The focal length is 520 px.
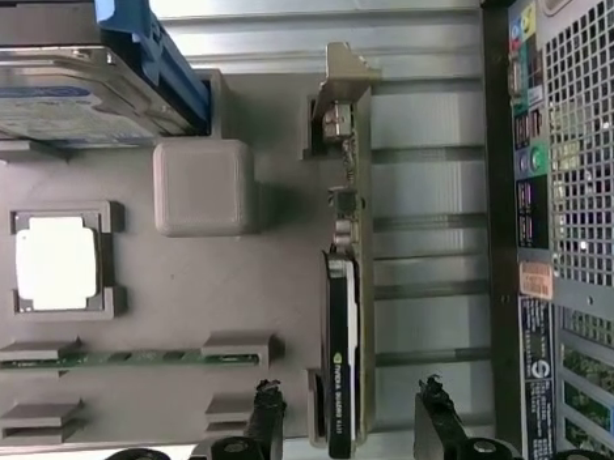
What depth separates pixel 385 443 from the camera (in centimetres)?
30.1

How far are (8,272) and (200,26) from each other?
0.176 meters

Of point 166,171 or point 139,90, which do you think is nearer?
point 166,171

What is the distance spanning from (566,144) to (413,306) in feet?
0.406

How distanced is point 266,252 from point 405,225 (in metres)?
0.082

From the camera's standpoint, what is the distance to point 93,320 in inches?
11.55

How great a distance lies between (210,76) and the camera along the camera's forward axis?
25.5cm

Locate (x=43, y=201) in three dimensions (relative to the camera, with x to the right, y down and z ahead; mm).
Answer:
(-147, -16, 292)

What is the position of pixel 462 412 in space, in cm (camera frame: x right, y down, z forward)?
(9.3, 10.9, 29.9)

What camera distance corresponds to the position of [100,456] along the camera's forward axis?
0.987ft

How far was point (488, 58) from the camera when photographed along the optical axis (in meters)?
0.281

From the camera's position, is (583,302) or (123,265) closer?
(583,302)

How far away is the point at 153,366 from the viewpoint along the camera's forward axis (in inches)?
10.50

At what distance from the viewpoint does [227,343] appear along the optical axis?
0.911 ft

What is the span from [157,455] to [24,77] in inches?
4.98

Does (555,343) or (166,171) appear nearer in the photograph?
(166,171)

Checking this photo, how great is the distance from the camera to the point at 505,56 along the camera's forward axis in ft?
0.915

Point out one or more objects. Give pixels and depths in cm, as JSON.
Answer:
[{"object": "gpu", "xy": [347, 309], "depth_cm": 21.7}, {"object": "grey tray", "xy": [169, 295], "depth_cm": 29.5}]
